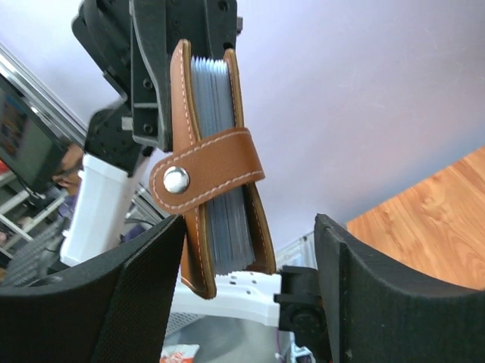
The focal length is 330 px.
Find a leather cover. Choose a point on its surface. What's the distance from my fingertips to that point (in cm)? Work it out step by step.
Where the fingertips would meet: at (249, 222), depth ≈ 14.9 cm
Leather cover: at (220, 174), depth ≈ 12.3 cm
Ahead = object depth − fingertip depth = 12.3 − 14.9 = -2.6 cm
Right of the fingertips ≈ -1.0 cm
Down from the fingertips ≈ -2.2 cm
Straight-line distance = √(ahead² + right² + down²) = √((-2.6)² + (-1.0)² + (-2.2)²) = 3.5 cm
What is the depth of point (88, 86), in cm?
64.5
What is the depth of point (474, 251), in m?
0.472
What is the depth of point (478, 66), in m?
0.593
